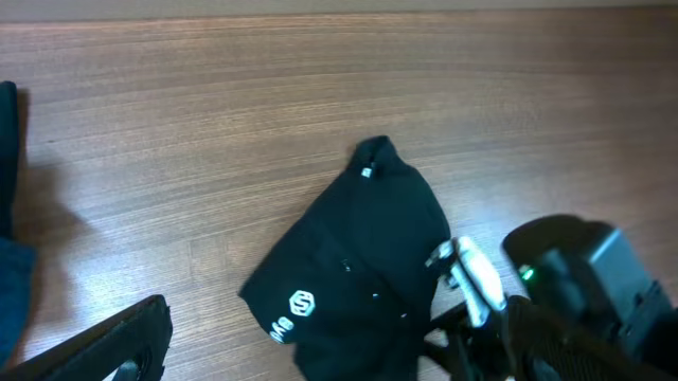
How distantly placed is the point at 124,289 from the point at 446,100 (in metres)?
0.458

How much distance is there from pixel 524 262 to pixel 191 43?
1.420ft

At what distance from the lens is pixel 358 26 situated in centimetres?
48.9

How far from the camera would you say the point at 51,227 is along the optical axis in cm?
33.9

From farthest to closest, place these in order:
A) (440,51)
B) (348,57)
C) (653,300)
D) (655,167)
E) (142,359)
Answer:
1. (655,167)
2. (440,51)
3. (348,57)
4. (653,300)
5. (142,359)

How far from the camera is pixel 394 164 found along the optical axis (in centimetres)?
42.1

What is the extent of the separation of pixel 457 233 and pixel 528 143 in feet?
0.625

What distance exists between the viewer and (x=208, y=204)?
0.379 metres

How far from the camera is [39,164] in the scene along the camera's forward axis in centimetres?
35.2

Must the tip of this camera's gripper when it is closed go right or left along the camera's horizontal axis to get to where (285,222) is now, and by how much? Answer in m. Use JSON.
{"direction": "left", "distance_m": 0.061}

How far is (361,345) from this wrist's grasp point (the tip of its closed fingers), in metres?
0.284

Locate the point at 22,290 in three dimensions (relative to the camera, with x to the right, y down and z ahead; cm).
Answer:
(-28.3, 8.9, 30.4)

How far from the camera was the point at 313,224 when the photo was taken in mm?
374

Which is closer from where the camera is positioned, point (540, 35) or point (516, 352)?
point (516, 352)

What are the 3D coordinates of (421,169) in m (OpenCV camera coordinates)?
(0.107, -0.028, 0.451)

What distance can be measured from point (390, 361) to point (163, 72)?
415 millimetres

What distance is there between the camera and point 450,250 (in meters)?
0.319

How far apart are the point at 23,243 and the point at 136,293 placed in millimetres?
116

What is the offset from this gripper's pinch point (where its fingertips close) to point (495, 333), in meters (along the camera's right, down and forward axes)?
(0.130, 0.084, 0.187)

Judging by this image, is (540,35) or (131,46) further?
(540,35)

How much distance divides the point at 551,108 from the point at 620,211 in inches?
7.26

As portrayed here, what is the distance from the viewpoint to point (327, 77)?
0.456 m

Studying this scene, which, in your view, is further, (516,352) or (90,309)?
(90,309)

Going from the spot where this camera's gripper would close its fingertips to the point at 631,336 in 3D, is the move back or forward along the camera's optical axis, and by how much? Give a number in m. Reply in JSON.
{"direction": "forward", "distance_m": 0.109}

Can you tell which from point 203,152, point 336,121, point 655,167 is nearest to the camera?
point 203,152

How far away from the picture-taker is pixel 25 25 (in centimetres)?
38.6

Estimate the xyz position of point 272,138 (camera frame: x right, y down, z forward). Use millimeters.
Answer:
(-81, -64, 416)
